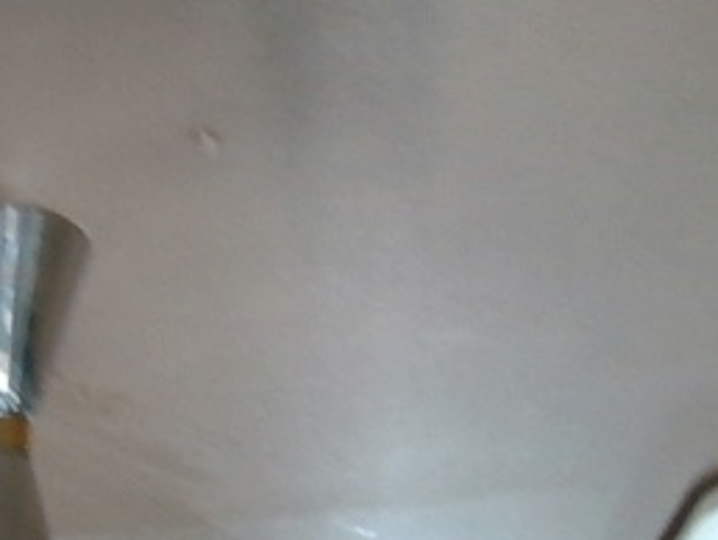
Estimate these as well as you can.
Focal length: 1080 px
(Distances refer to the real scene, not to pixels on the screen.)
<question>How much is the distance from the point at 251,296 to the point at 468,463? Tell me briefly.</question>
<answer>Roughly 15.9 centimeters in a straight line.</answer>
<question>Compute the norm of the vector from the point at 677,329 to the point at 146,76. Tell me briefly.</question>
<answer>Approximately 19.9 centimeters.</answer>
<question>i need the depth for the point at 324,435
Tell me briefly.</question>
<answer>38.8 centimeters.</answer>
